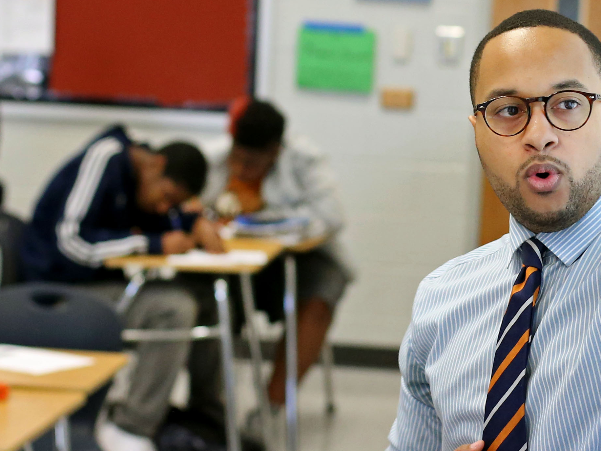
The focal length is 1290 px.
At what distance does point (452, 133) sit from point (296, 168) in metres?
0.96

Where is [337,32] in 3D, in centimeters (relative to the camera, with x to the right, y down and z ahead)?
(15, -79, 538)

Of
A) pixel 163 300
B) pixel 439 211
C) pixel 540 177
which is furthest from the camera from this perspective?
pixel 439 211

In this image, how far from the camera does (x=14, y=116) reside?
18.5 feet

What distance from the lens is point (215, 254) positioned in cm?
412

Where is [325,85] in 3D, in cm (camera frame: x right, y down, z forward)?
(10, -58, 541)

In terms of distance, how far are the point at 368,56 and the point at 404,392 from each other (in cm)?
417

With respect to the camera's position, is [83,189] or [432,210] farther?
[432,210]

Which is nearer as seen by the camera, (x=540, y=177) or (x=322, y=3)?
(x=540, y=177)

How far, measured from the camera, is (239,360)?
5146mm

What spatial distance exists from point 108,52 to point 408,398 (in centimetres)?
444

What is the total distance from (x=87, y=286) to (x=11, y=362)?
140 centimetres

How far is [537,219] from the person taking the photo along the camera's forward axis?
3.71 ft

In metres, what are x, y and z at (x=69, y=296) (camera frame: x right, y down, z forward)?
(-0.58, 0.18, 3.29)

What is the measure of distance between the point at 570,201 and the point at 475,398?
0.67ft

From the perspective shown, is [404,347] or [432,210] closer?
[404,347]

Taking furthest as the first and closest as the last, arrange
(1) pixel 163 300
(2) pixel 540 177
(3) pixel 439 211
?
(3) pixel 439 211 > (1) pixel 163 300 > (2) pixel 540 177

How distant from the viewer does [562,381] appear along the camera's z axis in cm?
111

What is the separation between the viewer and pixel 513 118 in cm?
113

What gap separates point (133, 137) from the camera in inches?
216

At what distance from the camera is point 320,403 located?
16.4 feet

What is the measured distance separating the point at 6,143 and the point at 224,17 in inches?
43.2

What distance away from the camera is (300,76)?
5.42m
